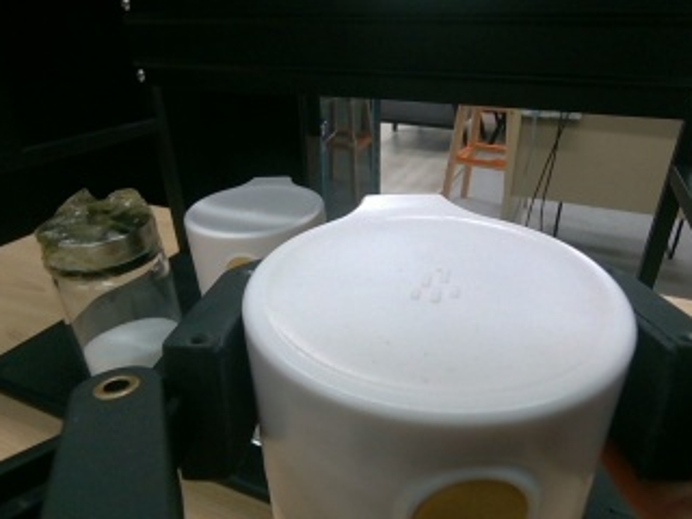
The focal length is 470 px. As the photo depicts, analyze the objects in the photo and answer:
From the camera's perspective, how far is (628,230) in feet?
6.730

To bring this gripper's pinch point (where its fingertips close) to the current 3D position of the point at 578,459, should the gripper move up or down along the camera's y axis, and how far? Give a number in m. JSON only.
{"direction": "down", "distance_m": 0.017}

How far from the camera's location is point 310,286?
0.066 metres

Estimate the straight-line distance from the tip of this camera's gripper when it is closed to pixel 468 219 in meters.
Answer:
0.033

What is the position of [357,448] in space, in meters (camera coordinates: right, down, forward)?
(0.001, 0.020, 0.050)

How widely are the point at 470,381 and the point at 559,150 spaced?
153.3 cm

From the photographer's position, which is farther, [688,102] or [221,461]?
[688,102]

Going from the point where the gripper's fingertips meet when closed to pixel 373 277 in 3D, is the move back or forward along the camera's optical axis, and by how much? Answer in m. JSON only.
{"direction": "back", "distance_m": 0.044}

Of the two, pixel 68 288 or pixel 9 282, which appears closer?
pixel 68 288

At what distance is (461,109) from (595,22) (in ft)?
6.322

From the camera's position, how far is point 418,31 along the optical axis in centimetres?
27.8

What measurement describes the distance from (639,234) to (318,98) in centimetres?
153.8

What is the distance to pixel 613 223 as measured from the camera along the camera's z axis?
2.118 m

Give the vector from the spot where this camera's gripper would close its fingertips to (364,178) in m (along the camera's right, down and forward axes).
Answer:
(0.072, -0.379, 2.051)

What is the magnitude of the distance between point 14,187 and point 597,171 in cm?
148.8

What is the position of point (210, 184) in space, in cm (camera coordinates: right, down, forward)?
(-43.7, -24.3, 156.6)

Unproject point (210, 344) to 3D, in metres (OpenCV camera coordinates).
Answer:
(-0.018, 0.011, 0.064)

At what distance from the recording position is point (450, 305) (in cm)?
6.0

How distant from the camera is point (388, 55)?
0.292 metres

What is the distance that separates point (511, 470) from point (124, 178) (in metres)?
1.348

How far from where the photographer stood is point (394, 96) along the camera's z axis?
0.992 feet

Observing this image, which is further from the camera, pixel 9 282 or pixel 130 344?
pixel 9 282

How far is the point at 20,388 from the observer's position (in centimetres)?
29.6

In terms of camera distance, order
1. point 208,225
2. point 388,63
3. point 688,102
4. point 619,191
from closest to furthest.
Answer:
point 208,225
point 688,102
point 388,63
point 619,191

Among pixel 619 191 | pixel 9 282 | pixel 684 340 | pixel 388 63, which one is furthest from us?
pixel 619 191

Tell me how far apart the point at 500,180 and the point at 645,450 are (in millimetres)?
2722

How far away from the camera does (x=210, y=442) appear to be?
0.219 feet
